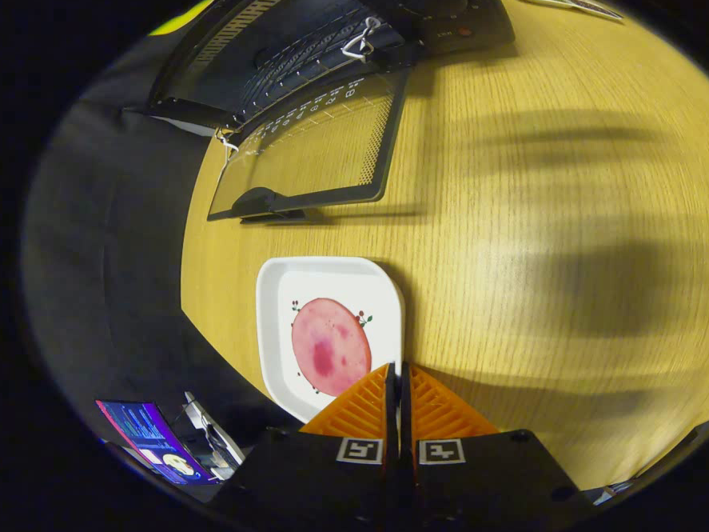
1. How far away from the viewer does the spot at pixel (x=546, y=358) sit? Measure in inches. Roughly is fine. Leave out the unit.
4
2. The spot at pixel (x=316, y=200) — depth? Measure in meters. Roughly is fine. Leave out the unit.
0.14
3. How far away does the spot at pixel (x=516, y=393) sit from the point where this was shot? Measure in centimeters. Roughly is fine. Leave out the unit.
10
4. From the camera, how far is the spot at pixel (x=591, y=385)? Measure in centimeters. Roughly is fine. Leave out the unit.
7
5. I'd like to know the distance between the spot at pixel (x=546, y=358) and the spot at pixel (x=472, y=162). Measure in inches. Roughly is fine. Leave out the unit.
5
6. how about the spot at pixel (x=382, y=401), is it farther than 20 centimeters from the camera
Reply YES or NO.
NO
